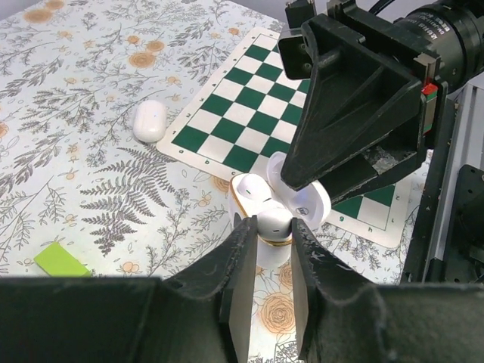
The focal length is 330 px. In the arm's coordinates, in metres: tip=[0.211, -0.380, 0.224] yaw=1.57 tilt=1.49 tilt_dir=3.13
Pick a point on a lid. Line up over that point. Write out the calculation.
Lid: pixel (308, 202)
Going straight down, the gripper lands at: (272, 225)
Error right in the picture: about 0.018 m
Error up in the picture: about 0.016 m
Picture right, in the arm's axes = (cos(yaw), sin(yaw)) = (cos(1.57), sin(1.57)) = (0.001, 1.000)
Picture up, in the arm's axes = (-sin(yaw), cos(yaw)) = (-1.000, 0.001)
Move = error right * picture right + error up * picture up = 0.018 * (0.001, 1.000) + 0.016 * (-1.000, 0.001) = (-0.016, 0.018) m
Goal = tip + move = (0.211, -0.380) + (-0.016, 0.018) = (0.195, -0.362) m
Length of the move = sqrt((-0.016)^2 + 0.018^2) = 0.024 m
Lined up before the move (within 0.02 m)? 0.024 >= 0.02, so no
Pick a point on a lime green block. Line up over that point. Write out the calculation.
Lime green block: pixel (58, 264)
Going straight down, the gripper lands at: (272, 225)
Error right in the picture: about -0.187 m
Error up in the picture: about 0.048 m, after correcting for the viewing angle (in raw pixels, the point is below the landing spot)
Picture right, in the arm's axes = (cos(yaw), sin(yaw)) = (cos(1.57), sin(1.57)) = (0.001, 1.000)
Picture up, in the arm's axes = (-sin(yaw), cos(yaw)) = (-1.000, 0.001)
Move = error right * picture right + error up * picture up = -0.187 * (0.001, 1.000) + 0.048 * (-1.000, 0.001) = (-0.048, -0.187) m
Goal = tip + move = (0.211, -0.380) + (-0.048, -0.187) = (0.163, -0.567) m
Length of the move = sqrt((-0.048)^2 + (-0.187)^2) = 0.193 m
Lined up before the move (within 0.02 m)? 0.193 >= 0.02, so no
